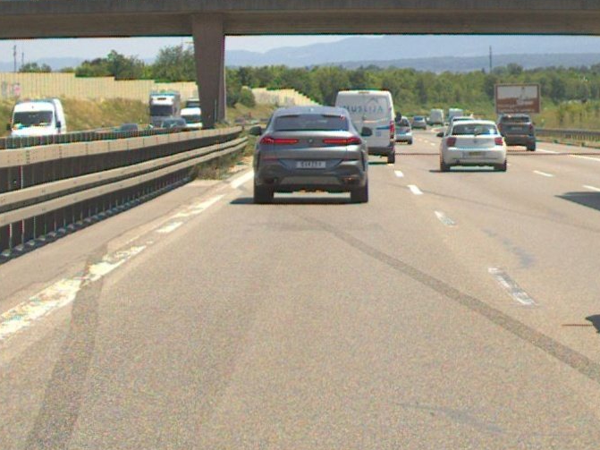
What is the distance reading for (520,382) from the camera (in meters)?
17.1

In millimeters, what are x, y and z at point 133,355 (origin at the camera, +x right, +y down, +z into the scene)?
(-1018, 792, 18788)

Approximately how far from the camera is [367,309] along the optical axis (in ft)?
75.8

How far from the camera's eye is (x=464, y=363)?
60.1 ft

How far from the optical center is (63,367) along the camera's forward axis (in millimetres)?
17996

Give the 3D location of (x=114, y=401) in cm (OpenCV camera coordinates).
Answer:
(-96, 91, 1598)

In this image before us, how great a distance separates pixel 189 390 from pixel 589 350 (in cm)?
355

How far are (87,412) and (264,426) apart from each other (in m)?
1.07

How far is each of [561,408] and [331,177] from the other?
35.3 m

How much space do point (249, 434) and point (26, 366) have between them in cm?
384

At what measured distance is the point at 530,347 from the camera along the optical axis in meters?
19.4

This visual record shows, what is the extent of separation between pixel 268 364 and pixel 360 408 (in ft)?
9.18

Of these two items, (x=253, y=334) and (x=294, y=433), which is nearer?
(x=294, y=433)

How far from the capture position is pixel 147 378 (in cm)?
1713

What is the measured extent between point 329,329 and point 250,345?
1471mm

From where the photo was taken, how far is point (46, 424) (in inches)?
578

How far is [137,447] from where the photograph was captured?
13.7m

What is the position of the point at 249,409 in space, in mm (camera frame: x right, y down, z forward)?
(-255, 922, 15480)

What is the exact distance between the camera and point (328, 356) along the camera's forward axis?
1875 cm

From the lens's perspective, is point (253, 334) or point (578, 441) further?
point (253, 334)
